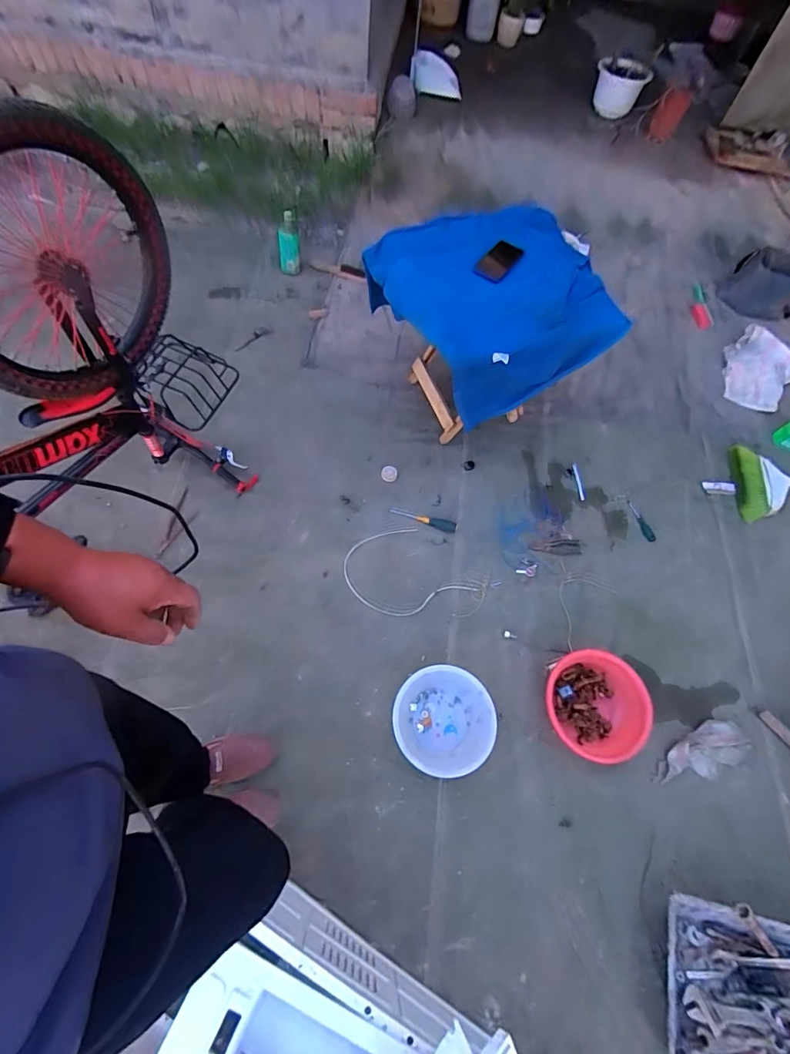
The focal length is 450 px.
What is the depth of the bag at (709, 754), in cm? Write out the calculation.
Opposite edges: (658, 780), (735, 724)
True span across the line of sight ≈ 24.4 cm
Span in pixels = √((735 - 658)² + (780 - 724)²) = 95 px
Depth = focal length · true span / span in pixels = 450 · 24.4 / 95 = 115.6 cm
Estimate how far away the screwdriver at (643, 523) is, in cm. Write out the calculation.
Opposite edges: (627, 499), (652, 543)
True span across the line of sight ≈ 16.0 cm
Span in pixels = √((652 - 627)² + (543 - 499)²) = 51 px
Depth = focal length · true span / span in pixels = 450 · 16.0 / 51 = 141.2 cm
